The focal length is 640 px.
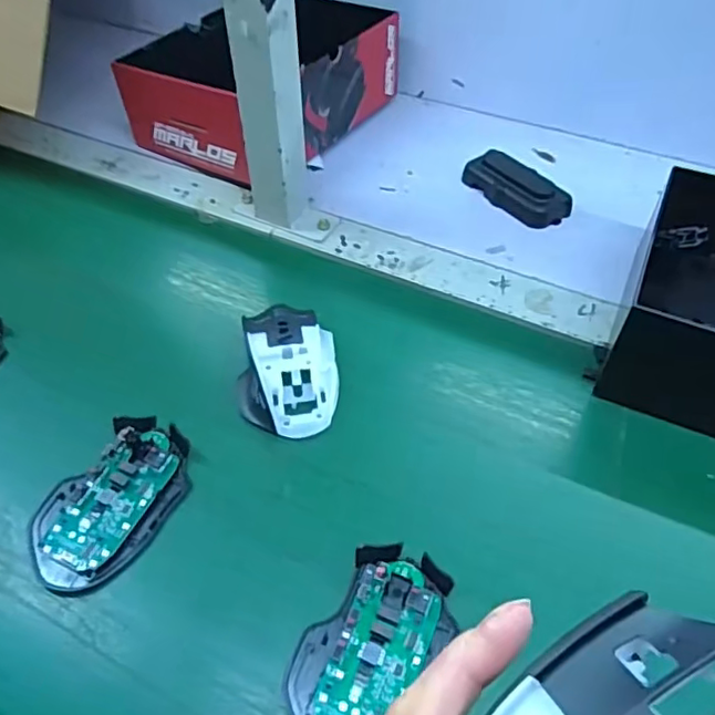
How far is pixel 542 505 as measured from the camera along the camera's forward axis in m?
0.402

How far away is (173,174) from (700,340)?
1.608ft

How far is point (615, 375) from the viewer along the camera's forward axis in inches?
17.32

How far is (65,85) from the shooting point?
0.827m

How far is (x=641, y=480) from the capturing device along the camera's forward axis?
1.360 feet

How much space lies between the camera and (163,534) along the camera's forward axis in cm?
39.0

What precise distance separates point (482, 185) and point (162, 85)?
1.050ft

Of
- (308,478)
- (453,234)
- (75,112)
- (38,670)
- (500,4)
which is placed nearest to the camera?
(38,670)

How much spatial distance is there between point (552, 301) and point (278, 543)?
295 millimetres

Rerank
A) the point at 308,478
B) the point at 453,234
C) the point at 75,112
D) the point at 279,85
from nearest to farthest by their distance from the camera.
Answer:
the point at 308,478 → the point at 279,85 → the point at 453,234 → the point at 75,112

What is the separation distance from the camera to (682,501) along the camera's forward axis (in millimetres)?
406

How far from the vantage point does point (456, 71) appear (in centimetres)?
71.3

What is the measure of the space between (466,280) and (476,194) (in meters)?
0.129

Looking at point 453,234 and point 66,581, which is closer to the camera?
point 66,581

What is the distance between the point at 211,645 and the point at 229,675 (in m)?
0.019

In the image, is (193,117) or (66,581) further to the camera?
(193,117)

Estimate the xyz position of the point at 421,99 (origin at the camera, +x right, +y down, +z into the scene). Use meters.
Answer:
(0.073, -0.299, 0.741)

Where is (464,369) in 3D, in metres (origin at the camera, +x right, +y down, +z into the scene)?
(0.079, 0.009, 0.478)

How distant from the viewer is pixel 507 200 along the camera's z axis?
60.4 centimetres

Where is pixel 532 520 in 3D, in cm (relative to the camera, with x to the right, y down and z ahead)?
(10.7, 10.0, 39.5)

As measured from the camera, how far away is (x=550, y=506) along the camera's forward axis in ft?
1.318

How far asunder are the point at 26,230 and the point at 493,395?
1.456 ft

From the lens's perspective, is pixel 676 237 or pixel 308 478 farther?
pixel 676 237
